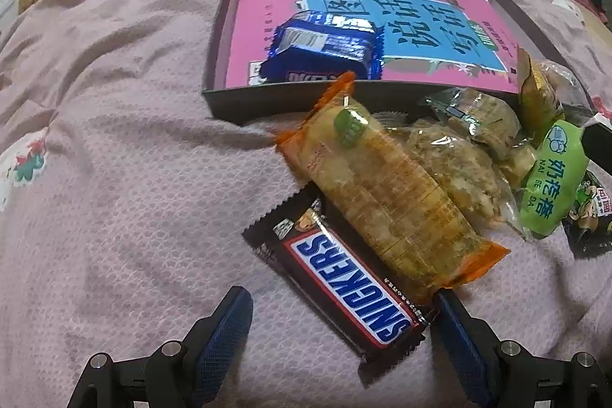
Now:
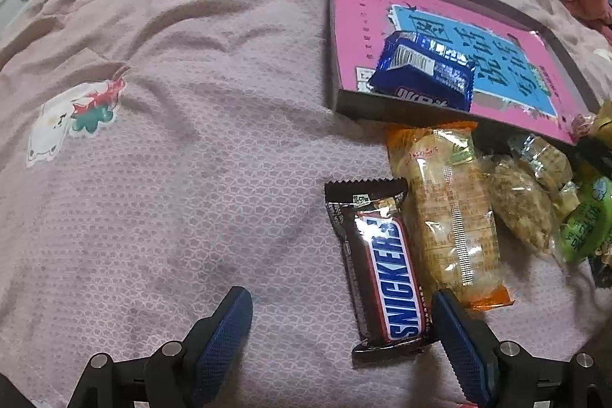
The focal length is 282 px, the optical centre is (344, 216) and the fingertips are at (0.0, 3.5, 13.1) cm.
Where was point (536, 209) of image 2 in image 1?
[473, 168]
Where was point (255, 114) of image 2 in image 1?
[140, 136]
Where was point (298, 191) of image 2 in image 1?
[175, 205]
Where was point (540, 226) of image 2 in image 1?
[482, 187]
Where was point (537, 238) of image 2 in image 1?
[483, 204]
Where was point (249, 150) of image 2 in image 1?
[136, 171]
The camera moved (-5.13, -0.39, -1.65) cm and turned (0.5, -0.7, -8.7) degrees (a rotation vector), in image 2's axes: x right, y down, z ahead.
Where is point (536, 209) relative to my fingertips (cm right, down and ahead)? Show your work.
Same point in image 1: (473, 168)
Lens distortion: too large to triangulate
Estimated depth ≈ 13.2 cm
Right of the camera ≈ 10.8 cm
Down from the camera ≈ -0.3 cm
From the fingertips = (right, down, depth) - fingertips = (10.8, -0.3, 13.2) - (0.0, 3.5, 13.1) = (10.8, -3.8, 0.1) cm
Is that point where the fingertips would close? no
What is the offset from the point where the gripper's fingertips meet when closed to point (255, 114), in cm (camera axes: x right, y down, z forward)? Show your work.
Same point in image 1: (140, 136)
Lens distortion: too large to triangulate
Estimated depth ≈ 13.2 cm
Right of the camera ≈ -4.5 cm
Down from the camera ≈ -5.1 cm
From the fingertips = (right, down, depth) - fingertips = (-4.5, -5.1, 13.2) - (0.0, 3.5, 13.1) = (-4.5, -8.6, 0.1) cm
Is that point where the fingertips would close? no
